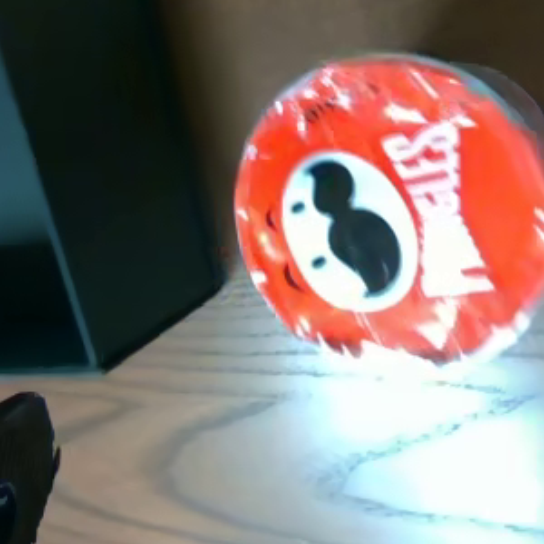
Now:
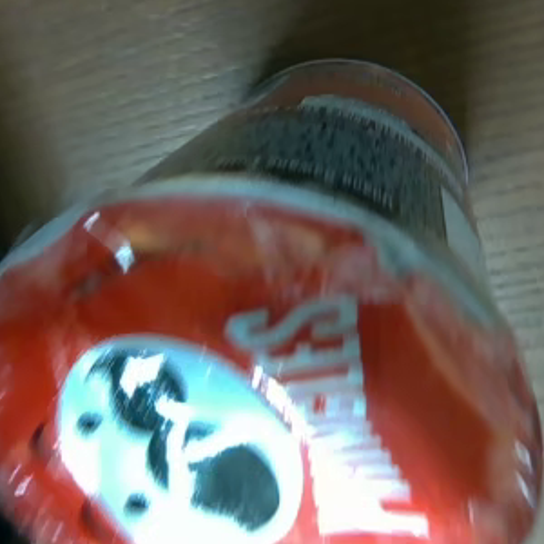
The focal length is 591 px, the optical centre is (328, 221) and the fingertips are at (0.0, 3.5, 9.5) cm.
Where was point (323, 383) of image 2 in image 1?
[433, 184]
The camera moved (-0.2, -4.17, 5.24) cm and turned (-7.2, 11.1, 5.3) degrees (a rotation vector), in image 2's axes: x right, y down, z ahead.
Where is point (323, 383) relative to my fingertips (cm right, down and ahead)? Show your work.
Match in image 1: (433, 184)
Lens distortion: small
Without the rotation = (433, 184) rotated by (7.2, -11.1, -5.3) degrees = (311, 105)
Parallax in y = 105 − 383 = -278 px
Pixels from centre = 105 − 221 = -116 px
Depth = (focal length × move down − pixels from centre × move ahead) ÷ parallax = (591 × (-4.17) − (-116) × 5.24) ÷ (-278) = (-2464.47 − (-607.84)) ÷ (-278) = -1856.63 ÷ (-278) = 6.7 cm
Right of the camera = (x − centre x) × depth ÷ focal length = (323 − 328) × 6.7 ÷ 591 = -0.1 cm
Down from the camera = (y − centre y) × depth ÷ focal length = (383 − 221) × 6.7 ÷ 591 = 1.8 cm
Offset = (right, down, depth) − fingertips = (-0.1, 1.8, 6.7) − (0.0, 3.5, 9.5) = (-0.1, -1.7, -2.8) cm
Would closing now pinch that exact spot? no
